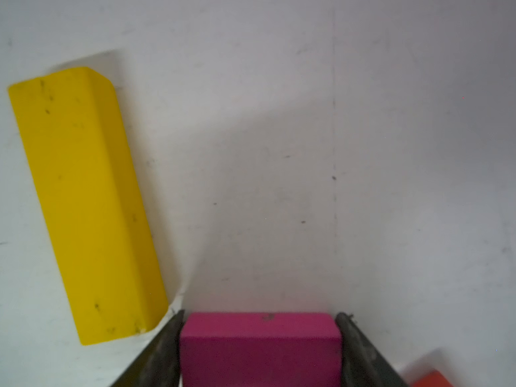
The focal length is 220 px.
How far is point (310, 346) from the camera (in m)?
0.08
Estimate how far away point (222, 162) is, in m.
0.09
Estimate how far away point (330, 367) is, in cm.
7.9
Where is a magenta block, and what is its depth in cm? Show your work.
Location: (247, 355)
Endpoints: (180, 356), (341, 356)
Apparent span = 341 − 180 = 161 px
Physical span ≈ 5.7 cm
Distance from the camera = focal length × physical span / apparent span = 220 × 5.7 / 161 = 7.8 cm
